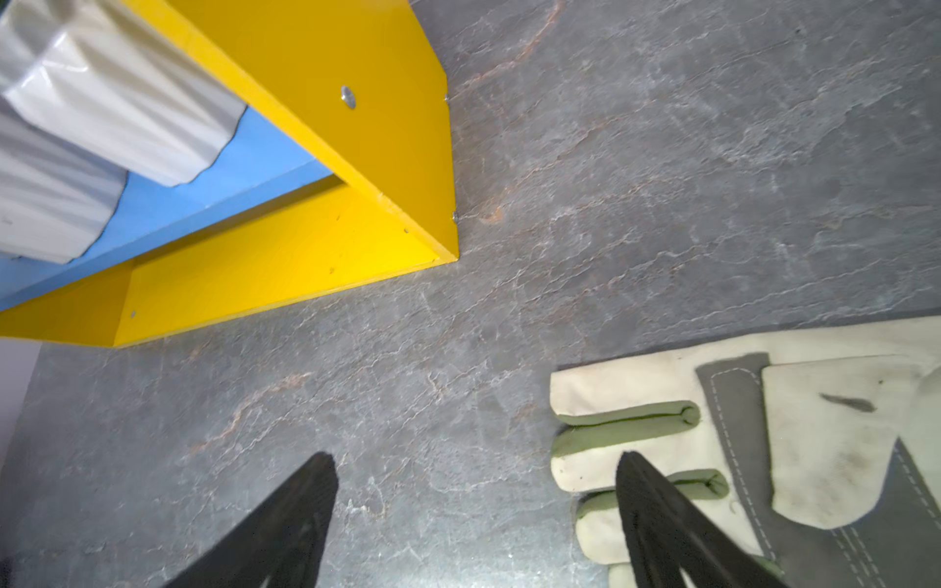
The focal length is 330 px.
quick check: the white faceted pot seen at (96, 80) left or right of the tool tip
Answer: My answer: left.
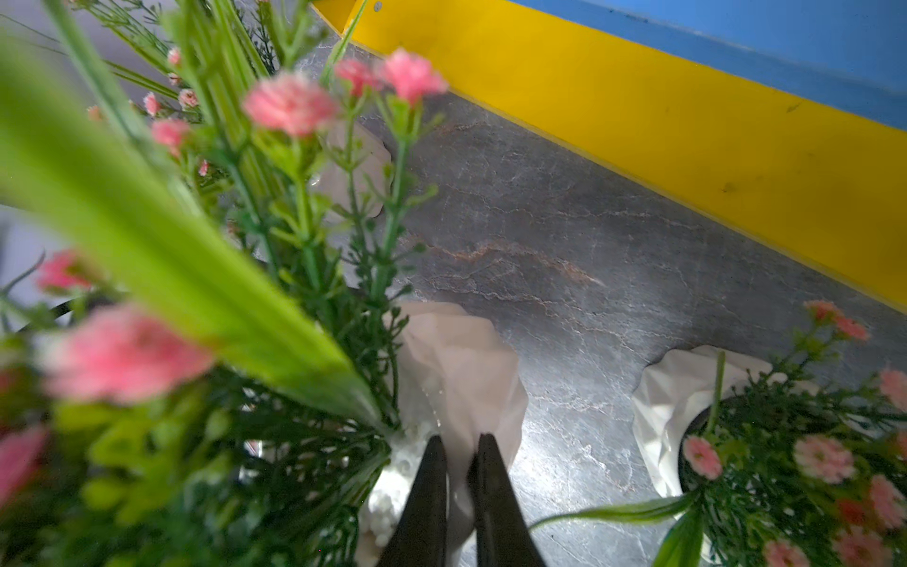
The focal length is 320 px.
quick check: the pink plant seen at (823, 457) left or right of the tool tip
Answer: My answer: right.
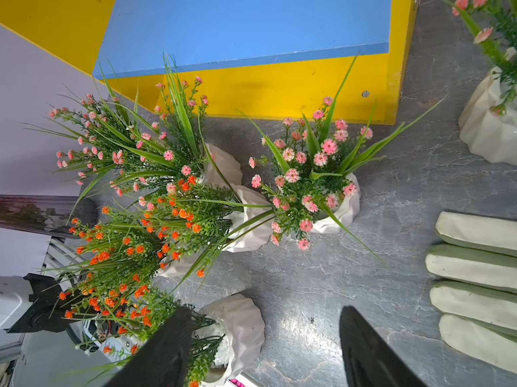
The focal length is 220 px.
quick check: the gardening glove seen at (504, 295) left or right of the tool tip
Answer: My answer: right.
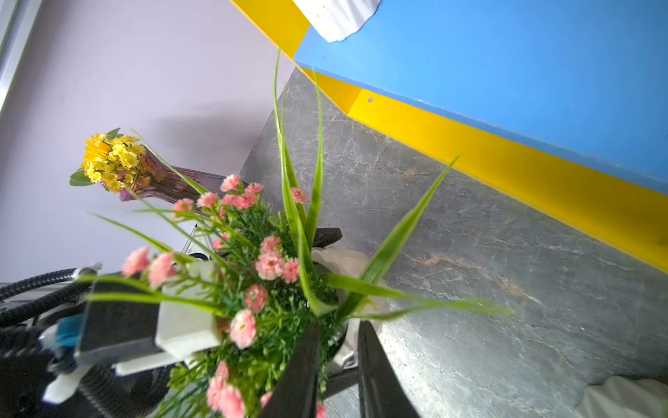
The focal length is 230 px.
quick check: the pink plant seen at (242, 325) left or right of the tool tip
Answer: My answer: left.
